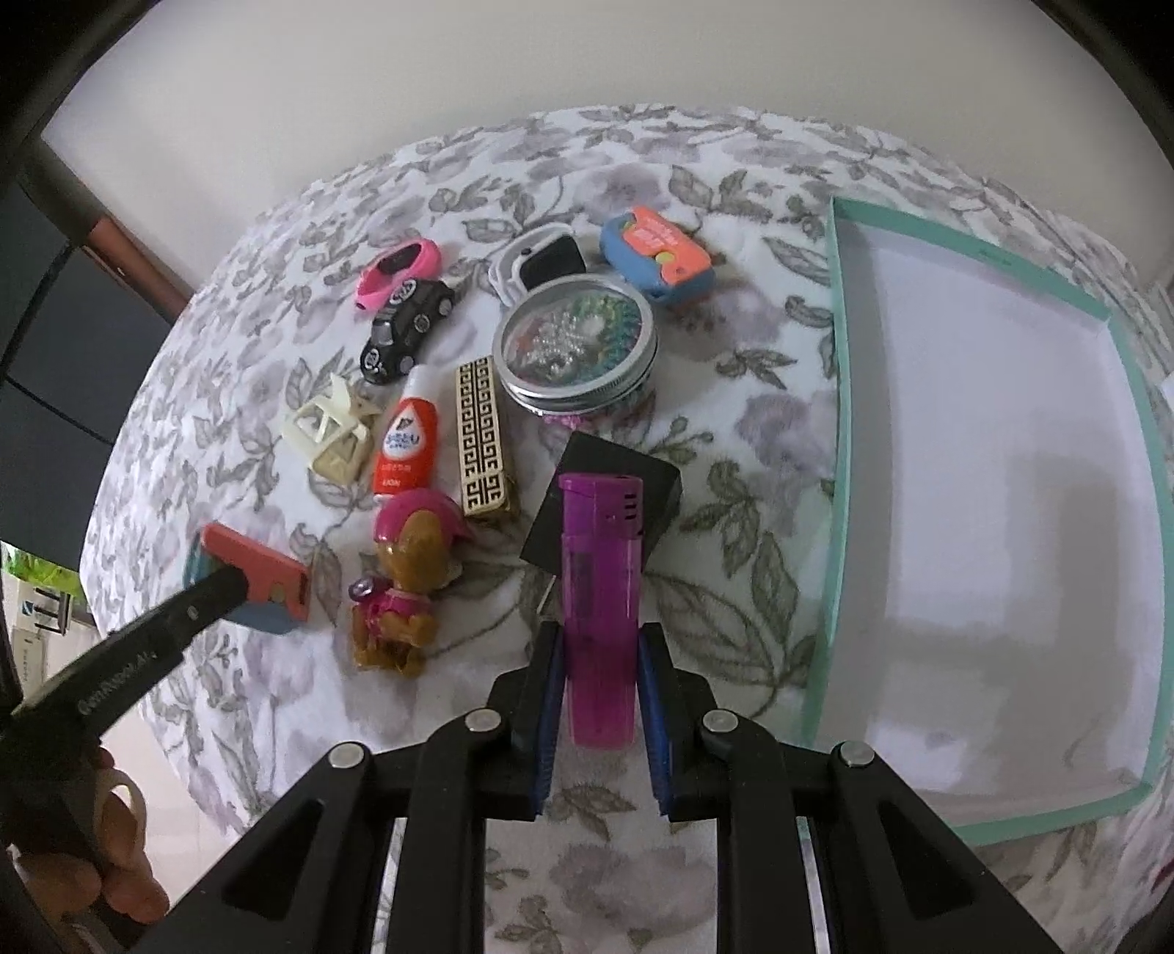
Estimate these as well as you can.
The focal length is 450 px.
<question>Could you check which is nearer to the camera, the shallow teal-rimmed box seen at (845, 210) or the translucent magenta lighter seen at (601, 505)?</question>
<answer>the translucent magenta lighter</answer>
<question>Teleop here, how wide is the translucent magenta lighter seen at (601, 505) so I can set the jaws?</question>
<answer>19 millimetres</answer>
